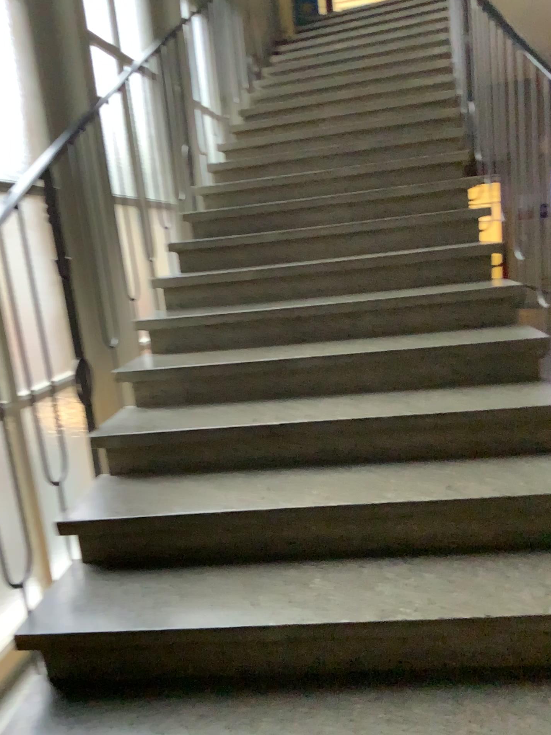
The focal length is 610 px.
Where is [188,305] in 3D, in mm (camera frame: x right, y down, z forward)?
(-418, -298, 2941)

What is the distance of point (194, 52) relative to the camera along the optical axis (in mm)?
3935

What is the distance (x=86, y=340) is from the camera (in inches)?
123

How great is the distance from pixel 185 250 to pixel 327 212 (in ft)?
2.58

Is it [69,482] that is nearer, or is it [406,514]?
[406,514]

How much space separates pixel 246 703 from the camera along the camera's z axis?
4.69ft

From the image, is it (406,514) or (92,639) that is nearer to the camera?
(92,639)

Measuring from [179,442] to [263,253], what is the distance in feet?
4.47

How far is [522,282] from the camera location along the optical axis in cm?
264

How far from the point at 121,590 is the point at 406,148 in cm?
300

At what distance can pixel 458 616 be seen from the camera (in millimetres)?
1451

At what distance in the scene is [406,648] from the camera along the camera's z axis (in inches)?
59.1

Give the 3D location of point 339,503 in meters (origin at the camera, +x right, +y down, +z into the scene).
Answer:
(0.18, 0.39, 1.75)

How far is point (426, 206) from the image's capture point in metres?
3.12

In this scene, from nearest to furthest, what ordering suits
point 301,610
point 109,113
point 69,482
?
point 301,610
point 69,482
point 109,113

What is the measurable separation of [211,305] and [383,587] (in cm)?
166

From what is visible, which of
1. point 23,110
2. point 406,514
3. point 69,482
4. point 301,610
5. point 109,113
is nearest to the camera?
point 301,610

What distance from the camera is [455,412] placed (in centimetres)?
197

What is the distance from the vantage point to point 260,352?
2409 millimetres

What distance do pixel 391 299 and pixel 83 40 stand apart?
1931mm

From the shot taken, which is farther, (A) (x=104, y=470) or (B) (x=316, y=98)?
(B) (x=316, y=98)

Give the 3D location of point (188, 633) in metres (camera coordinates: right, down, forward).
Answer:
(-0.21, 0.65, 1.50)

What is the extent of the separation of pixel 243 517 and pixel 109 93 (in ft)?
7.46
